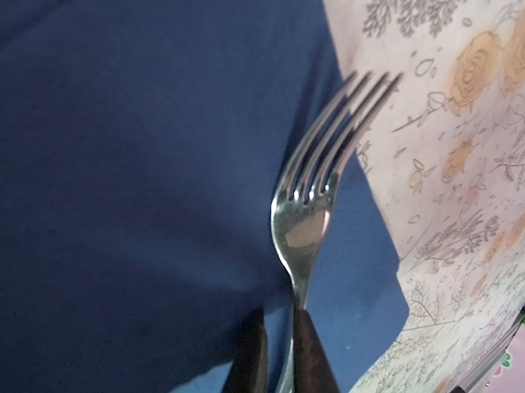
sideways + vertical offset from gripper axis to the fork at (x=307, y=189)
Round it.
1 centimeter to the right and 4 centimeters up
